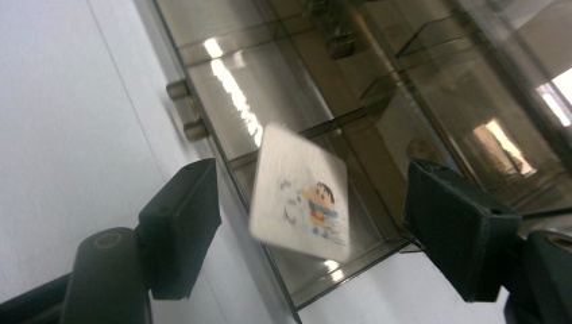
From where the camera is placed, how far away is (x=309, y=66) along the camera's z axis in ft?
0.62

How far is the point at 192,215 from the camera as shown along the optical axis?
0.07 meters

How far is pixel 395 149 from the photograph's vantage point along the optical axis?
138 mm

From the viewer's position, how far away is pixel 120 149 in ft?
0.50

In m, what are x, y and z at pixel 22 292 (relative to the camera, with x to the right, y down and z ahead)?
(-0.114, 0.056, 0.126)

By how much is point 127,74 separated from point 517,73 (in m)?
0.18

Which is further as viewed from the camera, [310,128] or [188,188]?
[310,128]

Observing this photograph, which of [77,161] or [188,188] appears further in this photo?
[77,161]

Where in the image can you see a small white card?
(300, 192)

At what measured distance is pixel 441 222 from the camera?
0.251 ft

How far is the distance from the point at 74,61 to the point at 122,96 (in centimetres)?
3.4

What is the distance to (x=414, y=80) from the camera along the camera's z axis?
0.12 m

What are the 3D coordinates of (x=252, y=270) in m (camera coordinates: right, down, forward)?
(-0.016, 0.055, 0.147)

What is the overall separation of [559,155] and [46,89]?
0.727 feet

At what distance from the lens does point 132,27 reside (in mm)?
179

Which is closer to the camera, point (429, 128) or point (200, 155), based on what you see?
point (429, 128)

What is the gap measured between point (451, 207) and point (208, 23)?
178 millimetres

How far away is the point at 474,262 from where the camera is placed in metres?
0.07
